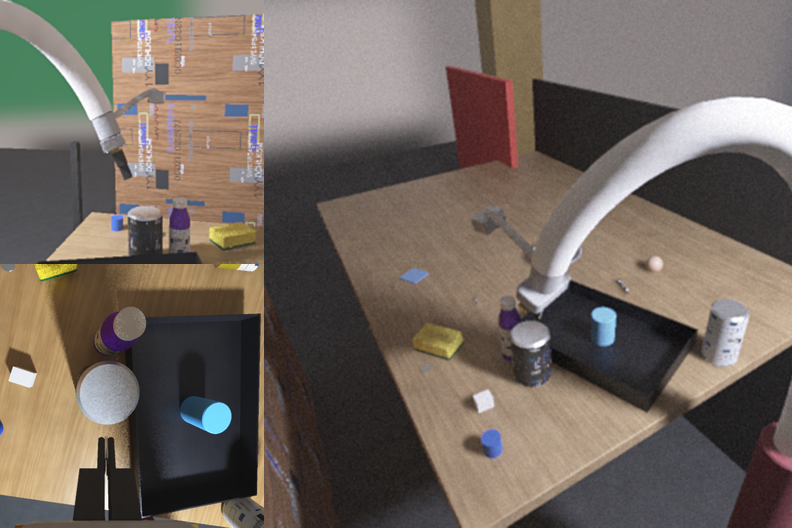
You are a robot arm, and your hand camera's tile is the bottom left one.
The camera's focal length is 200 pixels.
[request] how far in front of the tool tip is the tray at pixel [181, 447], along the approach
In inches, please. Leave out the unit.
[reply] 6.1
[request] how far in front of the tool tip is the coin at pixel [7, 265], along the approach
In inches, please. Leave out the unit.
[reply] 8.8
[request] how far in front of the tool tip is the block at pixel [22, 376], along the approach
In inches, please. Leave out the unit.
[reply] 5.8
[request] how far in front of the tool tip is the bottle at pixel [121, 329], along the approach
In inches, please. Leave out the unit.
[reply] 2.9
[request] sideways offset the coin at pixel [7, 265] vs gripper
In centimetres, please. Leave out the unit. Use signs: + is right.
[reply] -13.9
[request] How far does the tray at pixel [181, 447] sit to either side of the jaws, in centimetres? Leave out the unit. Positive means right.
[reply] 13.9
